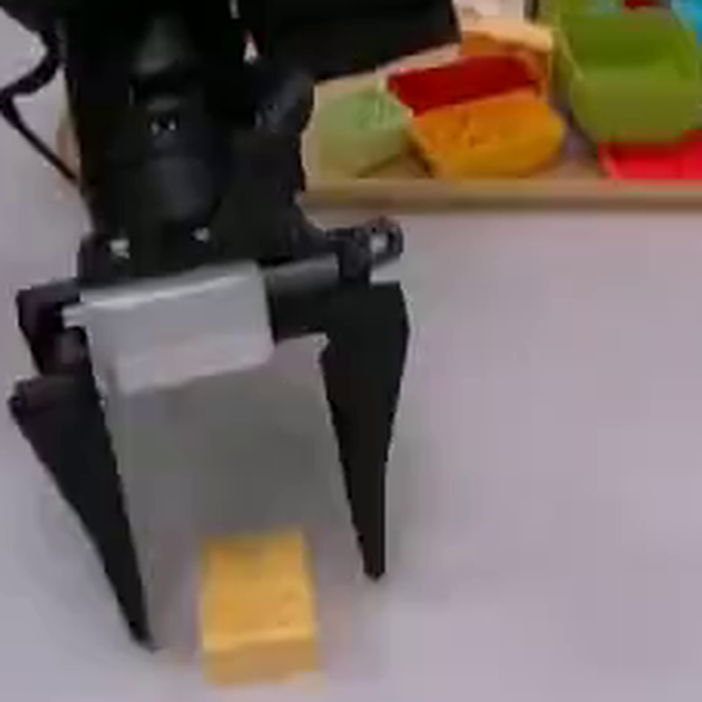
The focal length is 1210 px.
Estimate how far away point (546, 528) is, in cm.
39.2
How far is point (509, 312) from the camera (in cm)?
47.1
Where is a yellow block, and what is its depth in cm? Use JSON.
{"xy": [254, 601], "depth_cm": 34.1}
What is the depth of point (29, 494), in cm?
39.0
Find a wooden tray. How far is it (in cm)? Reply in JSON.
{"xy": [404, 186], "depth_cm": 51.1}
